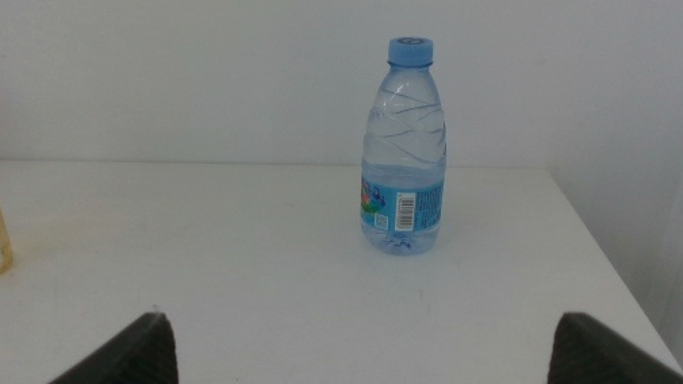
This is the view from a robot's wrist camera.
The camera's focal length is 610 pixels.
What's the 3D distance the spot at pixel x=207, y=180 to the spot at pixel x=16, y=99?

212 millimeters

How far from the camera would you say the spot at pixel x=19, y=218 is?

530 millimeters

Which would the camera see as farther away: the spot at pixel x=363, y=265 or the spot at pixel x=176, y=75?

the spot at pixel x=176, y=75

